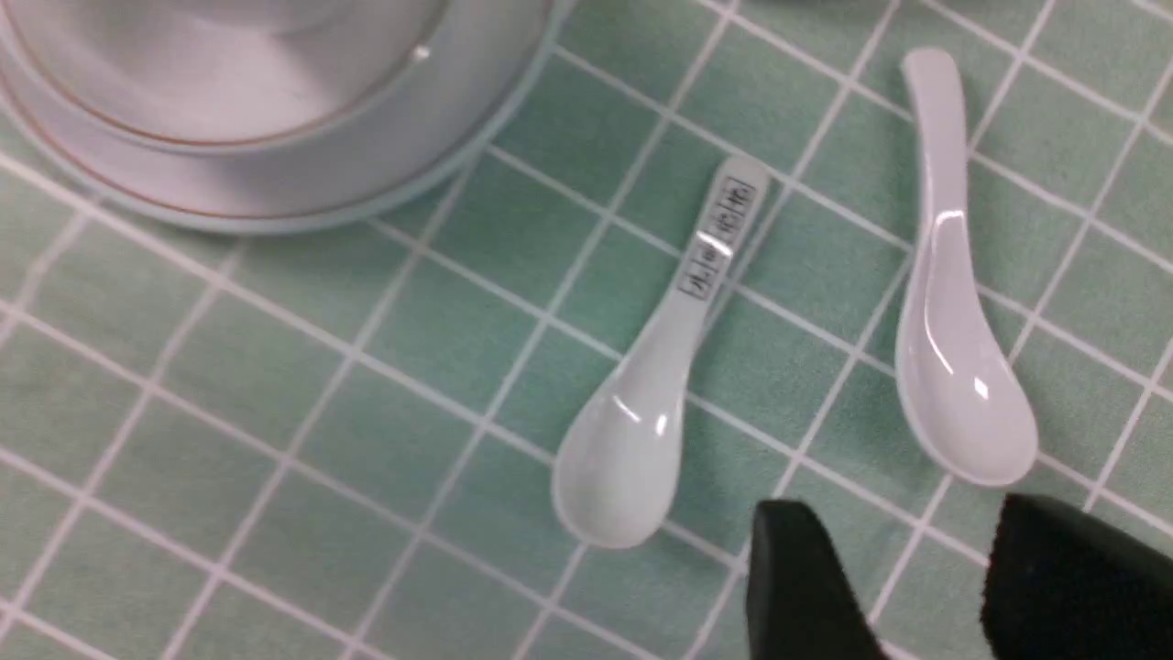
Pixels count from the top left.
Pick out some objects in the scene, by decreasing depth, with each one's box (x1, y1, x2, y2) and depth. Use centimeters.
white ceramic spoon: [895, 49, 1038, 487]; 26.2 cm
white plate: [0, 0, 573, 234]; 25.7 cm
white ceramic spoon: [552, 158, 769, 548]; 25.3 cm
white bowl: [2, 0, 454, 155]; 25.1 cm

